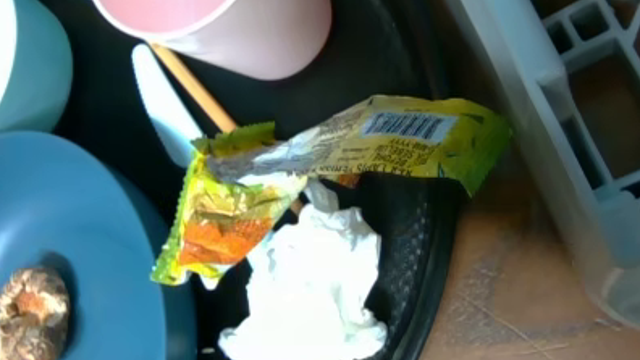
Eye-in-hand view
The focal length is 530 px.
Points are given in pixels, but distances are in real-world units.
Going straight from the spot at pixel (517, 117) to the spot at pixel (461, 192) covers 56 millimeters.
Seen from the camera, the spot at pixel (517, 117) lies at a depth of 163 millimeters.
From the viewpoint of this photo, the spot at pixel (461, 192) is 213 millimeters away.
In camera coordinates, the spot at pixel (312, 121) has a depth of 244 millimeters.
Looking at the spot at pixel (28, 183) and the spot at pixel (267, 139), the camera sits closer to the spot at pixel (267, 139).
